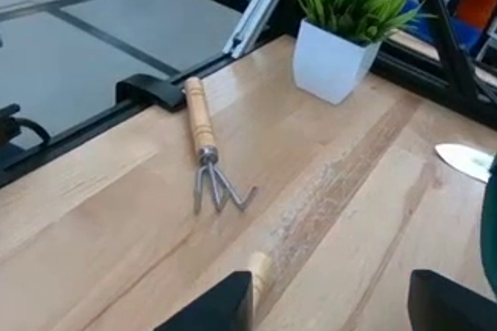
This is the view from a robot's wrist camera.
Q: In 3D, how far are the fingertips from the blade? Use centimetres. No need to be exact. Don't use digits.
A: forty centimetres
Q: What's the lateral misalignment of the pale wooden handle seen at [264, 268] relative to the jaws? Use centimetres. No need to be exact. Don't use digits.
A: two centimetres to the left
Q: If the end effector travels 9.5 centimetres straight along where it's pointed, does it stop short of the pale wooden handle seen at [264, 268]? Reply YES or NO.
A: YES
